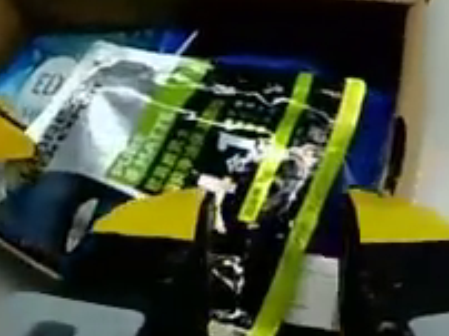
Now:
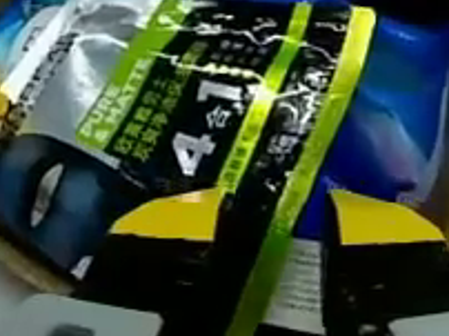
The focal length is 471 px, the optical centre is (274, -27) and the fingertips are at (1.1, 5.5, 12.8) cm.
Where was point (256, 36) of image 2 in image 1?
[266, 98]
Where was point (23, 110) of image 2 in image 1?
[48, 149]
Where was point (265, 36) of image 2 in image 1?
[273, 98]
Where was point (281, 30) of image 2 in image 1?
[286, 93]
